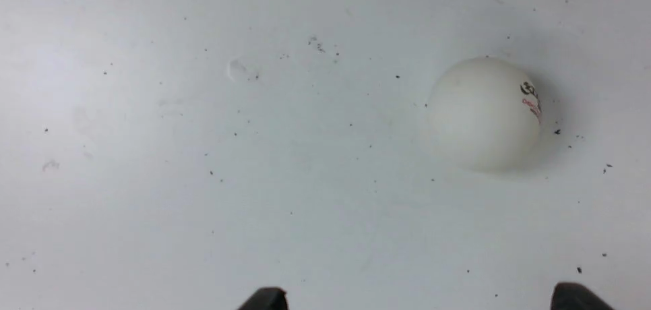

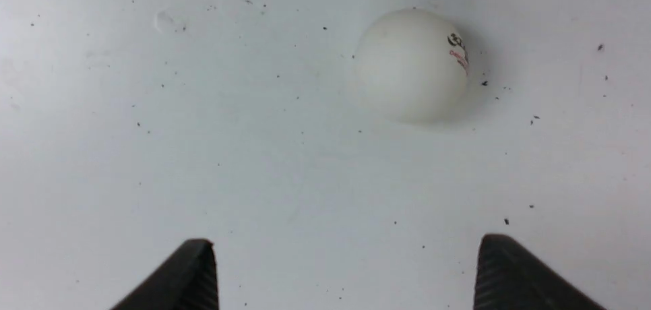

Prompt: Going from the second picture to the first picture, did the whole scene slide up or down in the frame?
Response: Down

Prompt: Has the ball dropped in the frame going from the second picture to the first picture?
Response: Yes

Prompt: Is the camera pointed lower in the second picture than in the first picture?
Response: Yes

